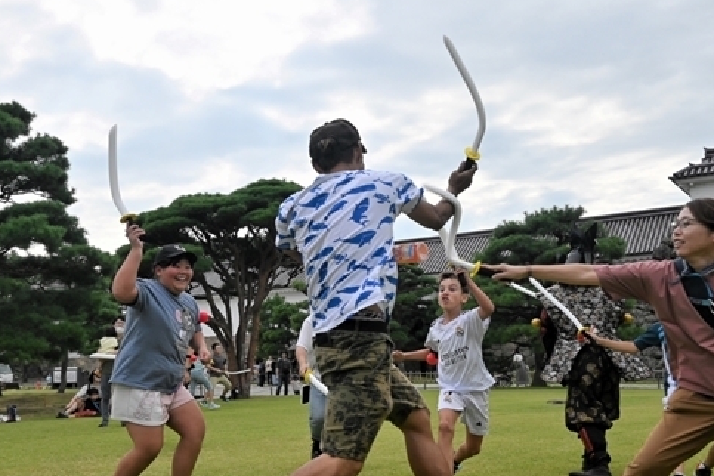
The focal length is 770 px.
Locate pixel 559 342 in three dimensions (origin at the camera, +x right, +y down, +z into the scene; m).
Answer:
(2.02, 1.06, 7.97)

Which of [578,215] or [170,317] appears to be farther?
[578,215]

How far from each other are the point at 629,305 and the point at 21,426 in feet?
37.2

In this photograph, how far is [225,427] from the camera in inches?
510

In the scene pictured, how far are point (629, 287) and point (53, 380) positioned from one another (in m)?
53.1

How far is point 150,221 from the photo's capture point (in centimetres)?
2547

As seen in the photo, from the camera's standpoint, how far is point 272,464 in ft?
25.5

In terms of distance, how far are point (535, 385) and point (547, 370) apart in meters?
24.4

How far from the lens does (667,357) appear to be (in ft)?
18.0

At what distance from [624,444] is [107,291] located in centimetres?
1581

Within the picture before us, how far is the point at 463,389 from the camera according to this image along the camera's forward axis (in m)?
6.16

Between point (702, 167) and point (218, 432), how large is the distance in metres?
25.3

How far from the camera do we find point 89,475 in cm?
720

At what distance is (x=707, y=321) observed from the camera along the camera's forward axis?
12.7ft

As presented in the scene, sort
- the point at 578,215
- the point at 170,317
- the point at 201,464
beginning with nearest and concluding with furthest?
the point at 170,317, the point at 201,464, the point at 578,215

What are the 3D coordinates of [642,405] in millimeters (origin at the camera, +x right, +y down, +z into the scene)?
(6091, 3631, 17150)

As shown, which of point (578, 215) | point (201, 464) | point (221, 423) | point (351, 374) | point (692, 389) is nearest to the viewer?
point (351, 374)

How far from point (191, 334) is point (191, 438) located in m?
0.79

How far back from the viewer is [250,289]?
27.4 metres

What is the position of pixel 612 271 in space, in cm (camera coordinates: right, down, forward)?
(127, 17, 402)

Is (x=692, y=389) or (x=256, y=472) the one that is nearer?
(x=692, y=389)

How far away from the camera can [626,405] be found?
17.3 metres

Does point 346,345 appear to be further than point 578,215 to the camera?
No
